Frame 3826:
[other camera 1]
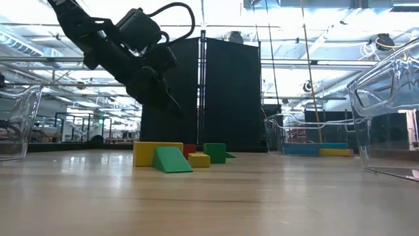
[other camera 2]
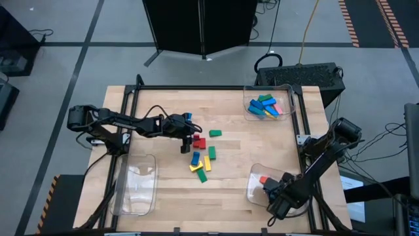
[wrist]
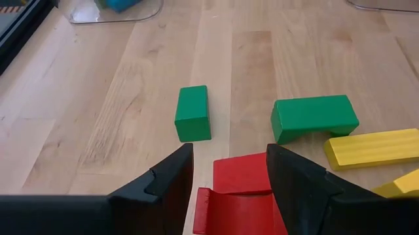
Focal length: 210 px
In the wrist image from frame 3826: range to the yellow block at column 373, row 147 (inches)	6.6
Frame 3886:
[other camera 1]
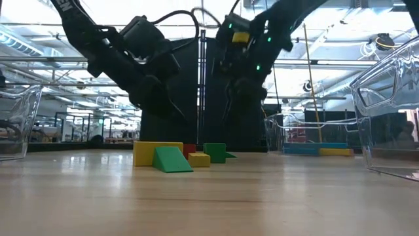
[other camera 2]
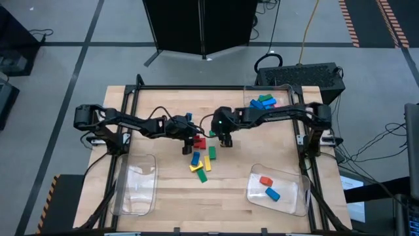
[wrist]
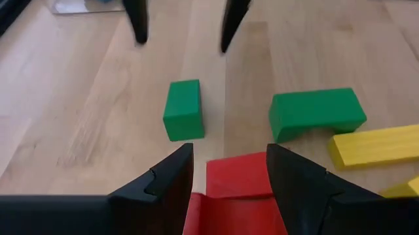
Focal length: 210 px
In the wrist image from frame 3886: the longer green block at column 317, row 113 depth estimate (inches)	6.0
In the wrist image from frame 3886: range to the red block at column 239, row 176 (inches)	5.9
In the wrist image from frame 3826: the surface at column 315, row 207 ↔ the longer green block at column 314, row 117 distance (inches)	4.7
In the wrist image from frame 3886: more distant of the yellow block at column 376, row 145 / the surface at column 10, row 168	surface at column 10, row 168
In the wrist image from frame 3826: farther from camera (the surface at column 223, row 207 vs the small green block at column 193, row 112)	small green block at column 193, row 112
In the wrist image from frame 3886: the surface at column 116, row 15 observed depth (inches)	11.1
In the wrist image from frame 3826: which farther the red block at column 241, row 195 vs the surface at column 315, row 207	red block at column 241, row 195
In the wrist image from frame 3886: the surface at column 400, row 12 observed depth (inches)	9.5
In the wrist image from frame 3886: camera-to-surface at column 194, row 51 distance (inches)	9.3
